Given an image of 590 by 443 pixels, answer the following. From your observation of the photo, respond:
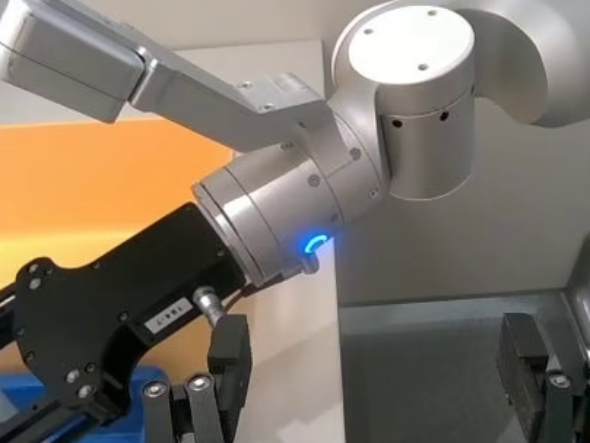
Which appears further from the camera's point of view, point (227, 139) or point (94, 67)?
point (227, 139)

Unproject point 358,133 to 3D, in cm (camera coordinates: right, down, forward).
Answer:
(2.8, -3.7, 24.8)

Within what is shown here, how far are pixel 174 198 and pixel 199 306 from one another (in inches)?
10.15

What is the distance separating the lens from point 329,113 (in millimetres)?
236

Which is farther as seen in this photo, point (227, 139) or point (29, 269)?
point (29, 269)

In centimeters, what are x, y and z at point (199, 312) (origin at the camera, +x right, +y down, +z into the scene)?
(-4.1, 3.9, 25.1)

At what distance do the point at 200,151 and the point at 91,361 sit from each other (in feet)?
0.82

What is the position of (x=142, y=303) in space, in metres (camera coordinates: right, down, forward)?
(-0.061, 0.033, 0.236)

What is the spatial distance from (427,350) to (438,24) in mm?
1078

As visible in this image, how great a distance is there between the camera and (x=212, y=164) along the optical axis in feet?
1.50

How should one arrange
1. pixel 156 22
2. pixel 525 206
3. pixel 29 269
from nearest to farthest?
pixel 29 269 → pixel 156 22 → pixel 525 206

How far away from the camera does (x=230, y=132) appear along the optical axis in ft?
0.72

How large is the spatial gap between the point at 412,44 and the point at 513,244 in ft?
3.17

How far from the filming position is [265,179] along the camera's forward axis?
24.5cm

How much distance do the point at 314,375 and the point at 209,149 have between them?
188 mm

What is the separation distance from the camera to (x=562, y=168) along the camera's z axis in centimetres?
99.8

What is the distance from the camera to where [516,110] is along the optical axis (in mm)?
300

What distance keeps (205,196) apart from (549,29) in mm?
177

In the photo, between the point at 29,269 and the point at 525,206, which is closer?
the point at 29,269

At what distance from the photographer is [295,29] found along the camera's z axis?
81.9 cm

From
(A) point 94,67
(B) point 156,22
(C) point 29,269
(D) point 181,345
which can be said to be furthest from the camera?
(B) point 156,22

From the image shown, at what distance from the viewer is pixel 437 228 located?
1084 millimetres

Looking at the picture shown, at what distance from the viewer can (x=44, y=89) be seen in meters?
0.18
